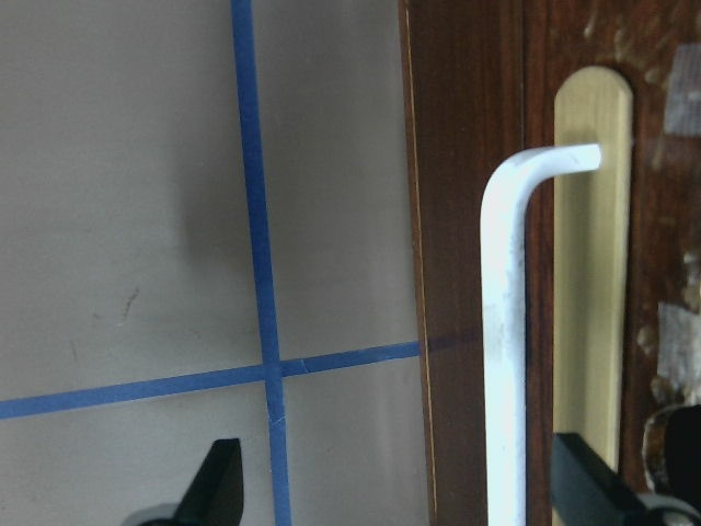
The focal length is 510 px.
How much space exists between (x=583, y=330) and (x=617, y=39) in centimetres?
8.4

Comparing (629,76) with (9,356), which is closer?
(629,76)

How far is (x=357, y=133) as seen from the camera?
0.282 metres

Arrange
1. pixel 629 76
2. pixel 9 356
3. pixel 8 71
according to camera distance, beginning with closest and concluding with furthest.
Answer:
1. pixel 629 76
2. pixel 8 71
3. pixel 9 356

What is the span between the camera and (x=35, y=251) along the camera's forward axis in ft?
0.825

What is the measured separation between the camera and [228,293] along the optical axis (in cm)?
28.1

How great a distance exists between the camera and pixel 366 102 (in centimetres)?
28.0

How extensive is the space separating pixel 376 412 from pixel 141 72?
9.16 inches

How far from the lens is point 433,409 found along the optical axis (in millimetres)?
312

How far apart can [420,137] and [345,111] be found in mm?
44

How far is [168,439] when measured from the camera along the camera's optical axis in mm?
289

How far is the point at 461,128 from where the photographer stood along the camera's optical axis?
22.4 centimetres

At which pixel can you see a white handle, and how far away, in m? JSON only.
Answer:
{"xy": [502, 328], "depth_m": 0.146}

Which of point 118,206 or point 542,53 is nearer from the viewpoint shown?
point 542,53

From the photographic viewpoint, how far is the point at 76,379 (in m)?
0.269

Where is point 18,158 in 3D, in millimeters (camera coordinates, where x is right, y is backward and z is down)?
(-160, -241, -51)

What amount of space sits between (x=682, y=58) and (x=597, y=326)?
2.95 inches

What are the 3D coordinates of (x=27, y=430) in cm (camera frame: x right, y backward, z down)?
(-17.2, -26.7, 8.7)
